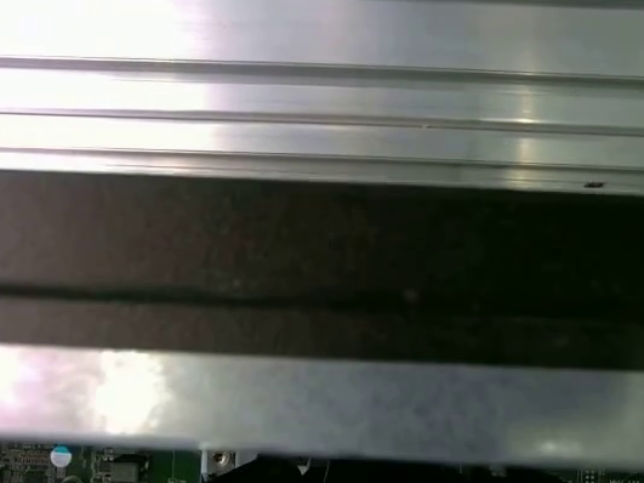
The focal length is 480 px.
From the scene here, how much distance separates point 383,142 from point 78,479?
0.180 metres

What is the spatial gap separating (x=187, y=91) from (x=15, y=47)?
0.079m

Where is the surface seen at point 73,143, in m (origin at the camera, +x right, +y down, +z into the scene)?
(-0.111, -0.044, 0.219)

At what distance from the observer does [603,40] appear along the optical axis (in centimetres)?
20.2

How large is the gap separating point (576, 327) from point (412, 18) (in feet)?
0.670

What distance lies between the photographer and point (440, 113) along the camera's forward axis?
0.689 ft

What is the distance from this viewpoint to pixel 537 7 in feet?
0.669

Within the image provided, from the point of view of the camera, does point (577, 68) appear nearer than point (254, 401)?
No

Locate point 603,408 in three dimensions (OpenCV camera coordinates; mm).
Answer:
(19, 11, 32)

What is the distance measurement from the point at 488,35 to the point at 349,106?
0.222 ft

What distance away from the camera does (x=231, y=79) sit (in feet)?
0.701

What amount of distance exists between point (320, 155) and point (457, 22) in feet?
0.275

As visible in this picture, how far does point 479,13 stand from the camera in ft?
0.674

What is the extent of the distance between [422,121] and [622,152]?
0.297 ft

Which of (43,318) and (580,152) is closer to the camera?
(43,318)

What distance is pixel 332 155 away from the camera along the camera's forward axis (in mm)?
212

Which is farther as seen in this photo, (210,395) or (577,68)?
(577,68)

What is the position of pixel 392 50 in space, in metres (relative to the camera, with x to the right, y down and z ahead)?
(0.031, -0.083, 0.208)

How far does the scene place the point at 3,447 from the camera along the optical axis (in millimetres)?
186

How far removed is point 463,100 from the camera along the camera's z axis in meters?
0.209

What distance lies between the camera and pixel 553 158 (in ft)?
0.682
